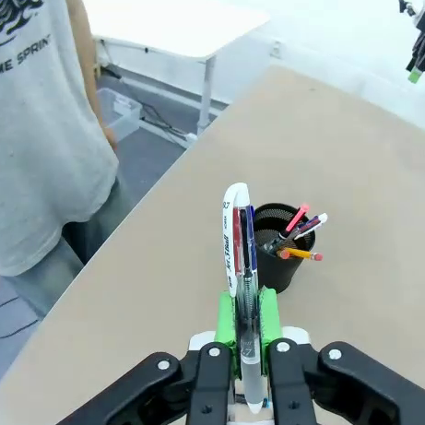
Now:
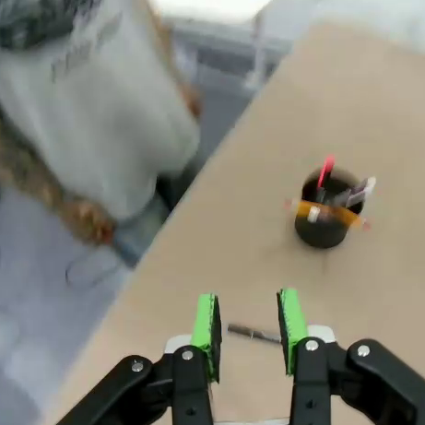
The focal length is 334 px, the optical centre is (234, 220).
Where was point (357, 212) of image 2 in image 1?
[310, 245]
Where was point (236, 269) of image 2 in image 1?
[173, 307]
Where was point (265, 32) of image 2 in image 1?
[212, 94]
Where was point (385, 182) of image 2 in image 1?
[336, 221]
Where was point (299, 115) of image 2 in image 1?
[246, 153]
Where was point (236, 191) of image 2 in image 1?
[176, 223]
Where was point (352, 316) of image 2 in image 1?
hidden
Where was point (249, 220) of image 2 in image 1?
[189, 254]
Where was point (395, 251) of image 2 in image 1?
[349, 291]
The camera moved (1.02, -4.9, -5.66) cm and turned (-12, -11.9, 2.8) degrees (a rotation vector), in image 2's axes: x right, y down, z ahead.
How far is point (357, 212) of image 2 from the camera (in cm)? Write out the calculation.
In image 1: (310, 245)
Lens distortion: too large to triangulate
Estimated depth ≈ 44.8 cm
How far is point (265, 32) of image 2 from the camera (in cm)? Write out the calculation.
In image 1: (212, 94)
Lens distortion: too large to triangulate
Estimated depth ≈ 197.4 cm
